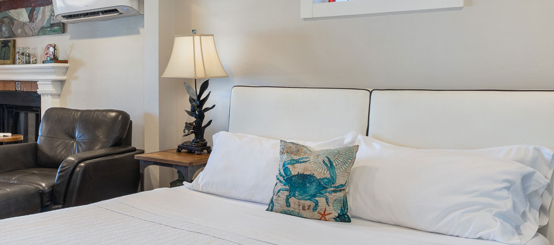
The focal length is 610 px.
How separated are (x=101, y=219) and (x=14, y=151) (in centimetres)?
224

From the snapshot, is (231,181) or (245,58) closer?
(231,181)

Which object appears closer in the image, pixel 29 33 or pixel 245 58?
pixel 245 58

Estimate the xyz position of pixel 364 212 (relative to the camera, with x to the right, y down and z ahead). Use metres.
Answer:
(0.37, 0.39, 2.72)

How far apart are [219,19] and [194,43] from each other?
436 millimetres

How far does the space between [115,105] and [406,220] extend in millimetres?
3074

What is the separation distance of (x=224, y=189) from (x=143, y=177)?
1.25 meters

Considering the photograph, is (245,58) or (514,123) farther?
(245,58)

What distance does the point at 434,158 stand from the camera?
2.72 meters

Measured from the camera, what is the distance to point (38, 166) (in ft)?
15.1

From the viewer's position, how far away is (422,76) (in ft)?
11.2

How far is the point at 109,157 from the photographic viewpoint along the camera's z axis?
4.08 meters

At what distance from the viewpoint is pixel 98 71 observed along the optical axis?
16.8ft

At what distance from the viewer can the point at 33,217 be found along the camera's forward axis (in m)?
2.46

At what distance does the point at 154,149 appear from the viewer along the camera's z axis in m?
4.47

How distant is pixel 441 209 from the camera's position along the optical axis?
2535 mm

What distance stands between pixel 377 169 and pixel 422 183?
0.70 ft

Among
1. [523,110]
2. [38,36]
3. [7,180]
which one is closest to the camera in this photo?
[523,110]

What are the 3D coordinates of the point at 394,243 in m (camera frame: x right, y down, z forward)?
(0.42, 0.45, 2.33)

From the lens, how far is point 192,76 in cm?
383

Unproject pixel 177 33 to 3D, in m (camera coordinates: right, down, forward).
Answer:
(-0.74, -0.66, 4.49)

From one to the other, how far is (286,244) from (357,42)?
5.46ft

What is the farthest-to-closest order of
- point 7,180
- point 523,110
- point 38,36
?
point 38,36 → point 7,180 → point 523,110
